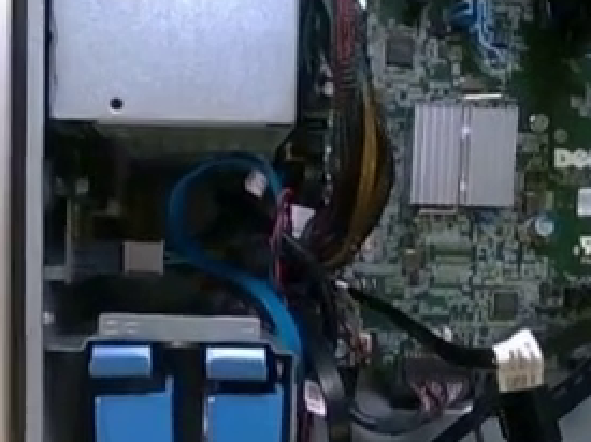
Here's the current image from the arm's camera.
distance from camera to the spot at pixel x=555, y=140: 379 millimeters
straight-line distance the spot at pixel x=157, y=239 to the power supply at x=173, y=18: 88 millimeters
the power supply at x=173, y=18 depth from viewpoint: 218 millimeters
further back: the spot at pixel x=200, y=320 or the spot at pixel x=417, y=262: The spot at pixel x=417, y=262
